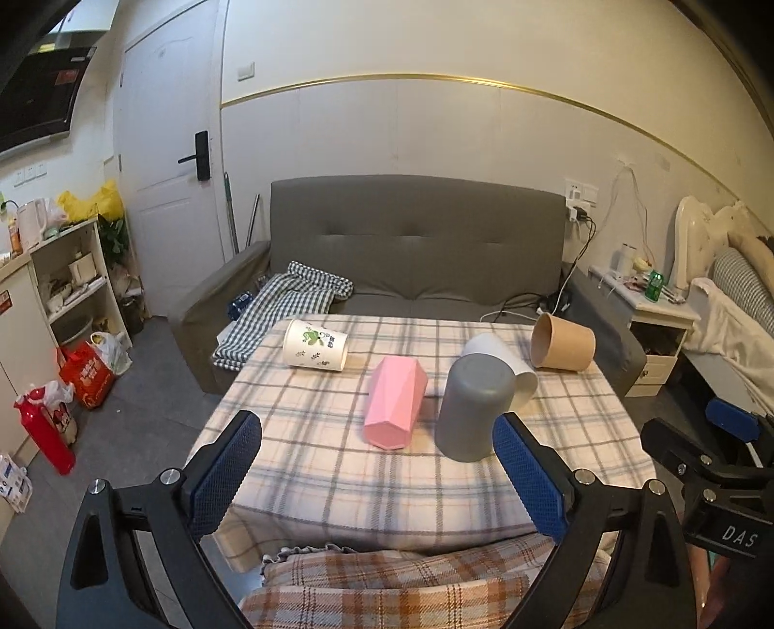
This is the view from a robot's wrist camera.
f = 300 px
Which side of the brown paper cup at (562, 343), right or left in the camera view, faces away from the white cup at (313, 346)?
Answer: Right
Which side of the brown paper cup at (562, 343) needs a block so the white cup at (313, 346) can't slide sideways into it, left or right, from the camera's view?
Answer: Left
